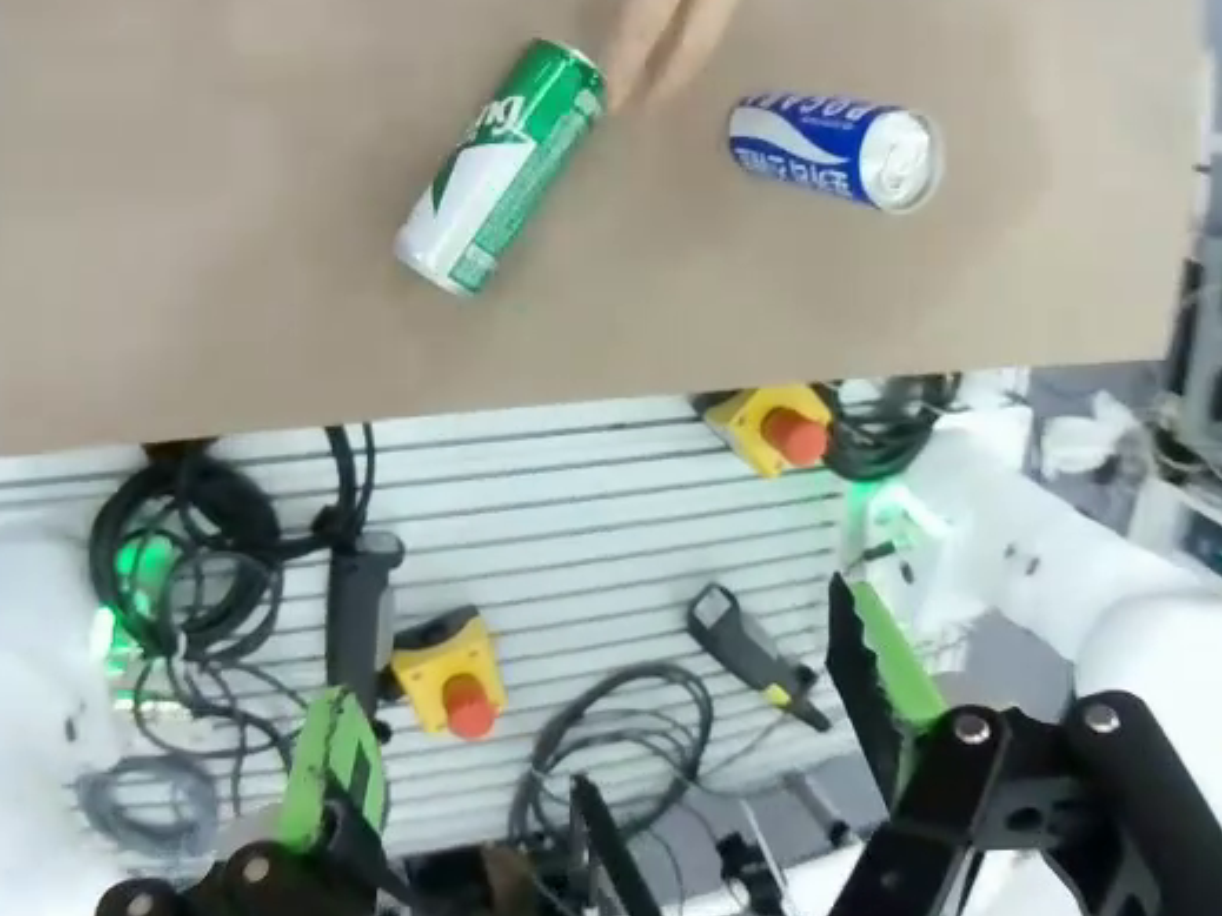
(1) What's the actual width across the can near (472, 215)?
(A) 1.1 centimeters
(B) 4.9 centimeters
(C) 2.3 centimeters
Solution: B
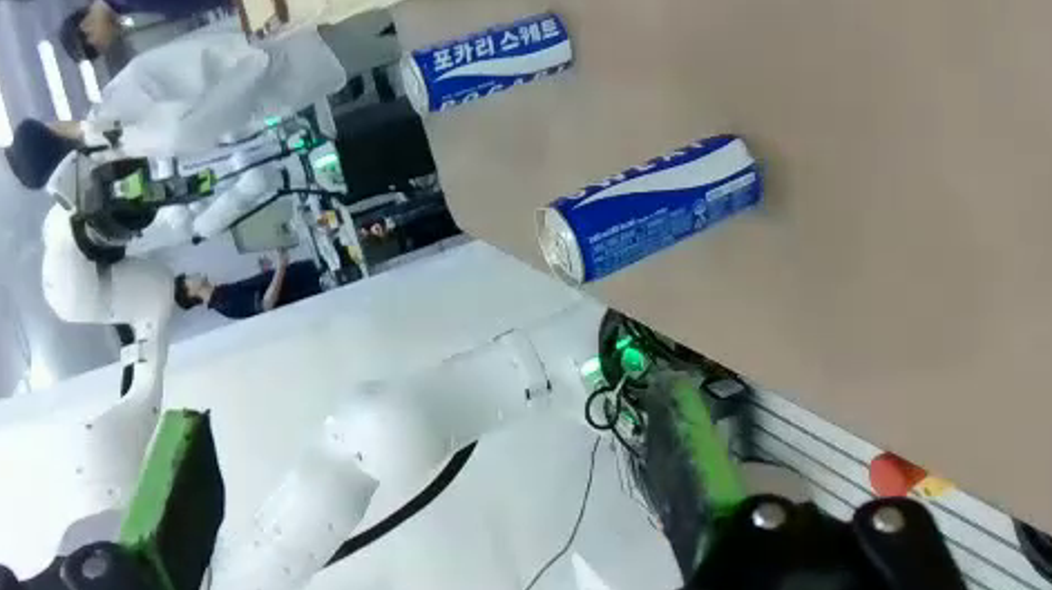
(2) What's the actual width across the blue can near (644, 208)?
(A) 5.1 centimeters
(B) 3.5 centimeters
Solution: A
